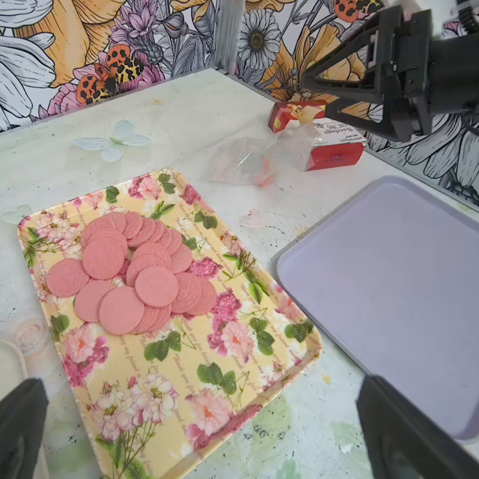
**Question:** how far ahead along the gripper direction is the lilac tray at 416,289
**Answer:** 9.5 in

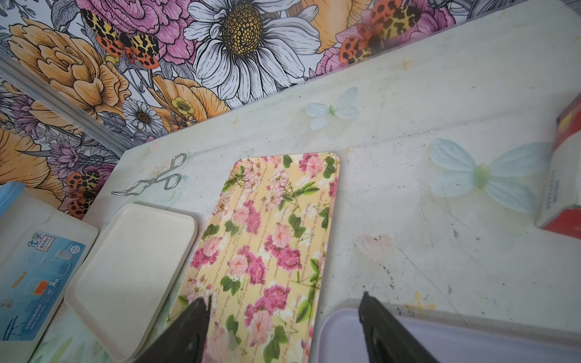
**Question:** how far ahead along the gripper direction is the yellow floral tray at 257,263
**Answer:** 6.0 in

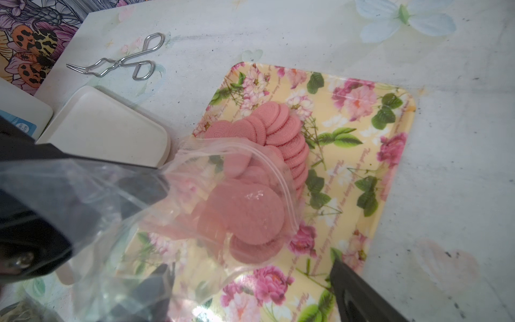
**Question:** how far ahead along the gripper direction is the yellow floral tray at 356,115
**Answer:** 5.1 in

